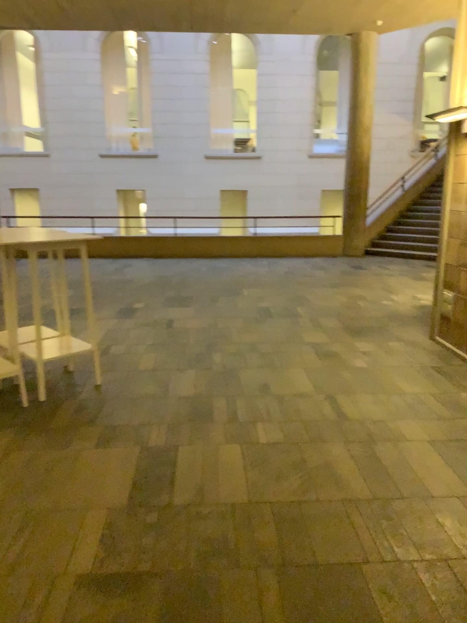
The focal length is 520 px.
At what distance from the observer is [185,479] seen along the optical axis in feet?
9.23

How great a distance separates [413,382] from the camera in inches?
166

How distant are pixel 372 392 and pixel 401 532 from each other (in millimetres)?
1698

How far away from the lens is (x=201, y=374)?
14.2 feet

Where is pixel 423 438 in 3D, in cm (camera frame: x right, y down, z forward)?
(120, 84, 327)

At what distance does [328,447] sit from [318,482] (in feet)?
1.28

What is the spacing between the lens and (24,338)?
409 cm

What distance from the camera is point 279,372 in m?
4.40

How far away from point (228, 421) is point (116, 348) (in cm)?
186

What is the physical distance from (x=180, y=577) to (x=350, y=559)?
72 centimetres

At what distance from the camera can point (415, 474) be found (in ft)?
9.37

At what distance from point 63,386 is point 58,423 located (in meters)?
0.65

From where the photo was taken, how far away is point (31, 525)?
2.42 metres

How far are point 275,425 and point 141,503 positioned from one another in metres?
1.15

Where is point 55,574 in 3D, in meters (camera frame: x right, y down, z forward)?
(-0.71, 1.09, 2.11)

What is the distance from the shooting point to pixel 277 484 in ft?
9.09

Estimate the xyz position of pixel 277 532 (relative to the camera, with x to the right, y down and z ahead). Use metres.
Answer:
(0.20, 1.04, 2.38)

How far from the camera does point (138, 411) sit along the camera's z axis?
143 inches
